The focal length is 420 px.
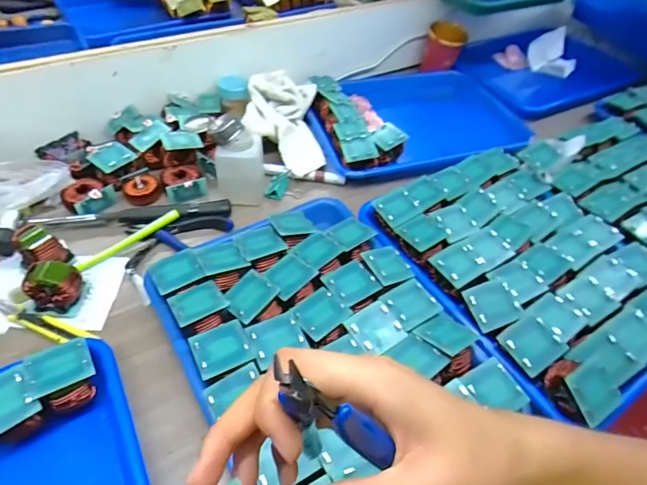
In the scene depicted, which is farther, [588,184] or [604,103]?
[604,103]

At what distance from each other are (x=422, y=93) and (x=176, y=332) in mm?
651

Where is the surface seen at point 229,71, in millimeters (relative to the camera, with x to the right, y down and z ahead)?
(-147, -267, 663)

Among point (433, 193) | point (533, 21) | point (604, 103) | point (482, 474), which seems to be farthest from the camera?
point (533, 21)

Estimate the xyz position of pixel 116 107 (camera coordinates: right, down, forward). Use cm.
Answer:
(-29.3, -19.2, 60.2)

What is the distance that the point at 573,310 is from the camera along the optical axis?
1.392 feet

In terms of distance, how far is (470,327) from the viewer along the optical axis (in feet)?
1.375

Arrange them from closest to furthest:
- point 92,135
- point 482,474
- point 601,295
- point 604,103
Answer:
point 482,474 → point 601,295 → point 92,135 → point 604,103

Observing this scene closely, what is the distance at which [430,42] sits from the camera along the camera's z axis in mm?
822

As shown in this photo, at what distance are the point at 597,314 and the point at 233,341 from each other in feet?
1.163

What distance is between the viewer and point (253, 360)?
367 mm

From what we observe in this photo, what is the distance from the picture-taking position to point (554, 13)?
39.36 inches

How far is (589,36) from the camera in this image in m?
0.957

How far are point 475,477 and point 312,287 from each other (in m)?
0.291

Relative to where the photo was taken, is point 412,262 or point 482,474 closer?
point 482,474

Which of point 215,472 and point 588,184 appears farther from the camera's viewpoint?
point 588,184

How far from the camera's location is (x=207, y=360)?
365 mm

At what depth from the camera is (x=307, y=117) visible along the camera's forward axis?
682 mm

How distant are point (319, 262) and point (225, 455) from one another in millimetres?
282

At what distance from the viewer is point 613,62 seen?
0.922m

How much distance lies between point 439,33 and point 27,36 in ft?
2.483

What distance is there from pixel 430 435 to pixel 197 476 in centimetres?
8.9

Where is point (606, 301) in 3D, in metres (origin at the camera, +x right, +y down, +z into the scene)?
(0.290, 0.061, 0.435)
